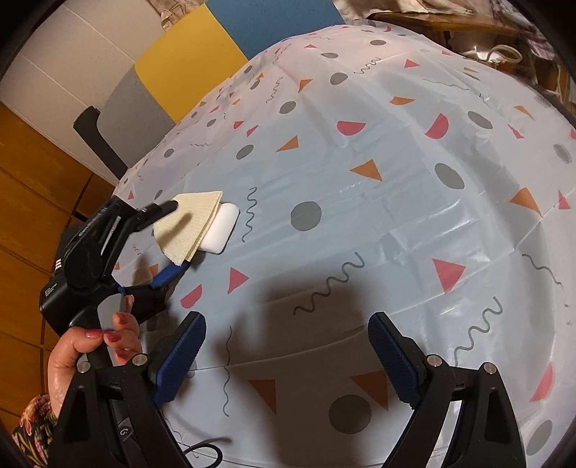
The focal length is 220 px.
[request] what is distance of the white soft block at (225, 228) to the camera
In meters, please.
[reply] around 0.231 meters
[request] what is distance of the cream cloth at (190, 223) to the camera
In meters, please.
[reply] around 0.231 meters
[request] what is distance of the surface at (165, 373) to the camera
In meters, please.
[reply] around 0.064 meters
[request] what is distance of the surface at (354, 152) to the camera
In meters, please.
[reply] around 0.201 meters
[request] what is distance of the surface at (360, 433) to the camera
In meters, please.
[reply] around 0.108 meters
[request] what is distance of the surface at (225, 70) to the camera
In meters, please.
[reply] around 0.561 meters
